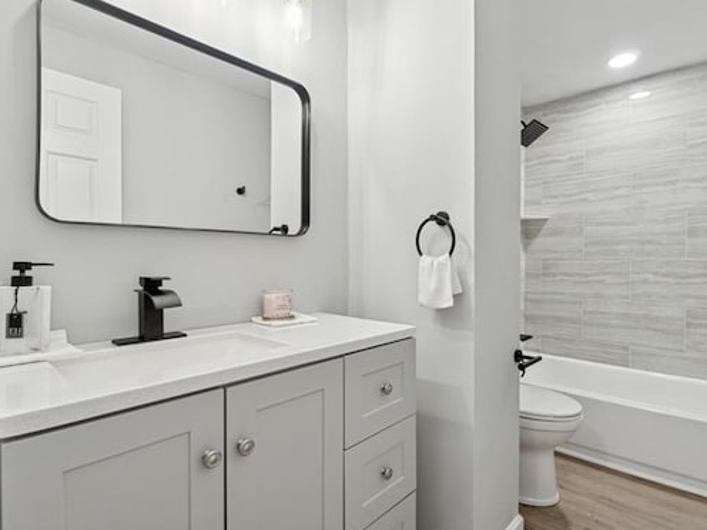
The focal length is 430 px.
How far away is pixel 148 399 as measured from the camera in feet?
2.74

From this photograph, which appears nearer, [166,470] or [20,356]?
[166,470]

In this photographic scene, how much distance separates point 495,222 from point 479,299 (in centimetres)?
31

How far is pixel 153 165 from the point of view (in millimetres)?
1389

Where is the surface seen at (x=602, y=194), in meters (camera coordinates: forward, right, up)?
(3.03, 1.87, 0.53)

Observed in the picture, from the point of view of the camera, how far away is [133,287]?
1.34 metres

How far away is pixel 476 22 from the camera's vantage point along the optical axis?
1.48 meters

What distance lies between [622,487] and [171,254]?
8.17ft

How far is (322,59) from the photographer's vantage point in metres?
1.83

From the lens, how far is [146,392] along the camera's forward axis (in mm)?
832

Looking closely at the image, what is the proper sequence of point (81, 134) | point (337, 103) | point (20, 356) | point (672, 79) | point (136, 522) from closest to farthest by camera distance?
1. point (136, 522)
2. point (20, 356)
3. point (81, 134)
4. point (337, 103)
5. point (672, 79)

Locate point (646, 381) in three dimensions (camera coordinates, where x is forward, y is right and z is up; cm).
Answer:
(280, 203, -80)

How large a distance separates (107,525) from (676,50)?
11.3ft

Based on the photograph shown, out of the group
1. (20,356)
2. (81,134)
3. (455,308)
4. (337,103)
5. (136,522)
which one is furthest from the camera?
(337,103)

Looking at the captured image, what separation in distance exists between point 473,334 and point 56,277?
1265mm

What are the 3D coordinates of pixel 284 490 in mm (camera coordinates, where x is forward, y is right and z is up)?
(1045, -158, -534)

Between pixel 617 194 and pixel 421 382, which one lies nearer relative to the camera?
pixel 421 382

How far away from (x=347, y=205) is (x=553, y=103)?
243 cm

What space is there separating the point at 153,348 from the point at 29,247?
0.39 metres

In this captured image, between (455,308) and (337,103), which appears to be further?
(337,103)

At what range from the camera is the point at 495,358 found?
5.28 feet

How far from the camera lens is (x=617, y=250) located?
2.96 m

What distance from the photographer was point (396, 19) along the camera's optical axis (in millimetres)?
1725
